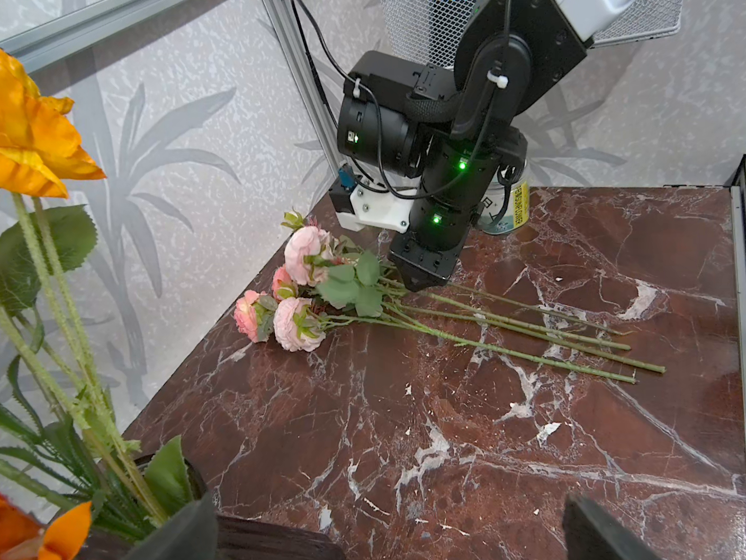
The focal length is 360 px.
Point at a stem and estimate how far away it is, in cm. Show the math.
Pixel: (527, 325)
Edges: (433, 299), (626, 350)
Span in pixels = sqrt((626 - 433)**2 + (350 - 299)**2) = 200 px
Actual span ~ 23.9 cm
Depth = focal length * actual span / span in pixels = 360 * 23.9 / 200 = 43.0 cm
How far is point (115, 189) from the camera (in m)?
0.51
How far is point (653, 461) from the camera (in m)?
0.32
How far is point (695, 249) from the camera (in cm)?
44.4
